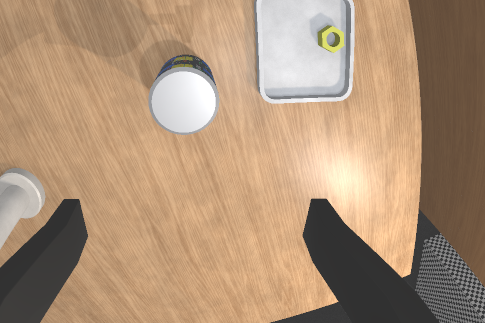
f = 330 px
Compute the lateral displacement of the tray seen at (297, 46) from the center of the fingertips.
A) right by 13.7 centimeters B) left by 13.7 centimeters
A
How far does the nut sit from the gripper fingertips?
A) 59.1 centimeters B) 36.6 centimeters
B
what's the forward distance to the can from the fingertips along the tool axis
A) 36.6 centimeters B) 20.6 centimeters
B
Could you tell me how far to the left or right the can is from the fingers? In centimetres, please.
left by 1.1 centimeters
